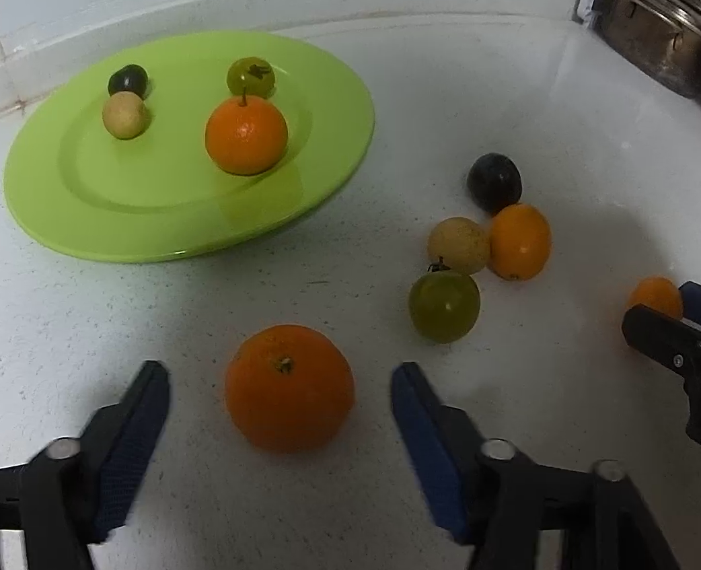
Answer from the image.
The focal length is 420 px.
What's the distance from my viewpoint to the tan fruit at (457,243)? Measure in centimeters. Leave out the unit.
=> 16.5
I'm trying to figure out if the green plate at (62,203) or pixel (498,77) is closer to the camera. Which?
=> green plate at (62,203)
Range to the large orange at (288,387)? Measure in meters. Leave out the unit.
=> 0.112
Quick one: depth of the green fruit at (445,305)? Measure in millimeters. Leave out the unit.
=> 146
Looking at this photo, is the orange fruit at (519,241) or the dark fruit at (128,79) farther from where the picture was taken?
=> dark fruit
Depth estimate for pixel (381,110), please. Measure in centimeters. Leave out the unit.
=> 24.7
